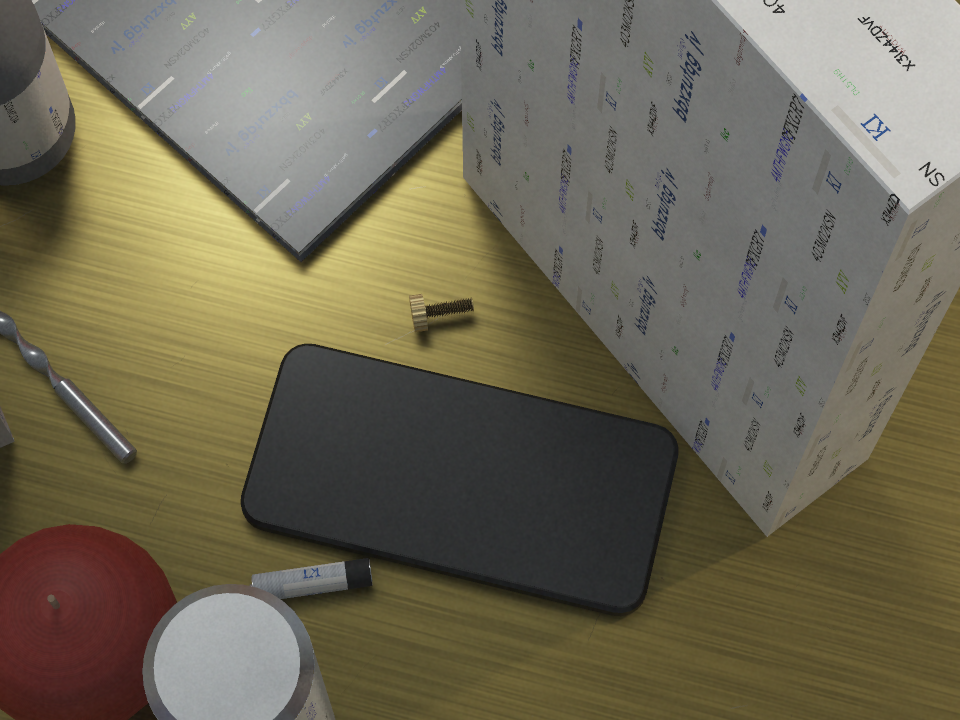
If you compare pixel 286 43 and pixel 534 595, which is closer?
pixel 534 595

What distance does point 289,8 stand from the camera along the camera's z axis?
0.90 metres

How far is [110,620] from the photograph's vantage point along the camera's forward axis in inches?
29.60

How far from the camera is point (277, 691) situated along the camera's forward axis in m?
0.67

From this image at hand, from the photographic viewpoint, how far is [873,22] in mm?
571

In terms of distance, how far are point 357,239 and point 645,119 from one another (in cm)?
22.8

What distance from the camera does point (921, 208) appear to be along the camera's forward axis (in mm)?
557

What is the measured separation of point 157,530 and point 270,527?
44 mm

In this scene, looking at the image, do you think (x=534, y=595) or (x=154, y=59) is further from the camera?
(x=154, y=59)

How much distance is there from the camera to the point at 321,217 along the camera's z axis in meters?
0.86

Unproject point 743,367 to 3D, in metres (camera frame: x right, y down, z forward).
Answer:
(0.088, 0.002, 0.732)

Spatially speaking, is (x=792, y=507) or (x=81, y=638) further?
(x=792, y=507)

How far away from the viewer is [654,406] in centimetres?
84.8

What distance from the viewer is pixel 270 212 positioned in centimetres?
86.5

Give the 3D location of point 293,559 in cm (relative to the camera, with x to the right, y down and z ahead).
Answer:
(-7.0, 7.5, 82.6)

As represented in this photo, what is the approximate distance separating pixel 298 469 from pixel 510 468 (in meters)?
0.08

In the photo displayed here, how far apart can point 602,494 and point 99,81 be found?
268 mm

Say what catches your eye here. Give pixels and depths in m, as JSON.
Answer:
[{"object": "bolt", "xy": [433, 310], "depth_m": 0.851}]
